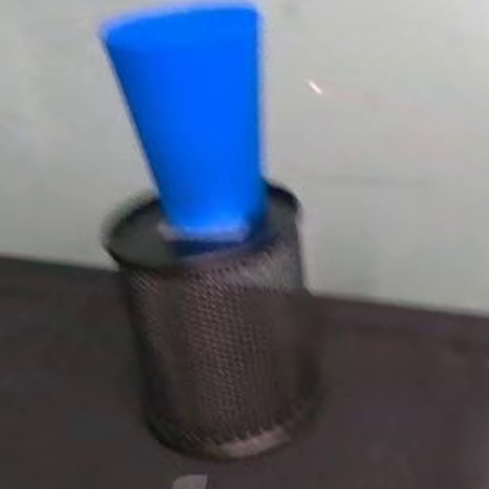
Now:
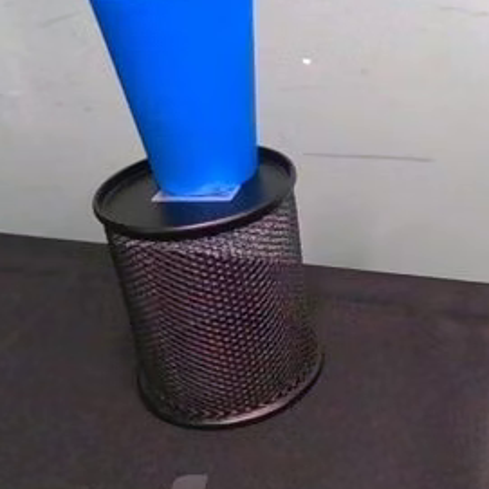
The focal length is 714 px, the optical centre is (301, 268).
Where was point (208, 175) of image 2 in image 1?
[216, 212]
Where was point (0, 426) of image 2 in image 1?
[9, 449]
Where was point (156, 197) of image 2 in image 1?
[165, 231]
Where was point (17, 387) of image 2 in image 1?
[25, 409]
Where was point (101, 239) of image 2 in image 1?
[111, 266]
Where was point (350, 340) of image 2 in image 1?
[353, 367]
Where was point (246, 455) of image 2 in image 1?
[248, 482]
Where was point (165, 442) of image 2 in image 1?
[169, 468]
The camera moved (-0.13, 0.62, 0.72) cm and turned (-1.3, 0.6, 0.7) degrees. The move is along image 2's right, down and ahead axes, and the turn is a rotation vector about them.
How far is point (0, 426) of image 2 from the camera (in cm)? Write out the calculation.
Same point in image 1: (9, 449)
Lens distortion: small
Without the rotation = (9, 449) rotated by (1.3, -0.6, -0.7) degrees = (4, 436)
Disparity in y = 436 − 426 = 10 px
Pixels from centre = 436 − 268 = 168 px
Depth = (focal length × move down − pixels from centre × move ahead) / disparity = (714 × 0.62 − 168 × 0.72) / 10 = (442.68 − 120.96) / 10 = 321.72 / 10 = 32.2 cm
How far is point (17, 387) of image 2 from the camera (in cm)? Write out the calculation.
Same point in image 1: (25, 409)
Lens distortion: small
Without the rotation = (25, 409) rotated by (1.3, -0.6, -0.7) degrees = (19, 396)
Disparity in y = 396 − 387 = 9 px, too small to triangulate
Estimated depth ≈ 35.0 cm
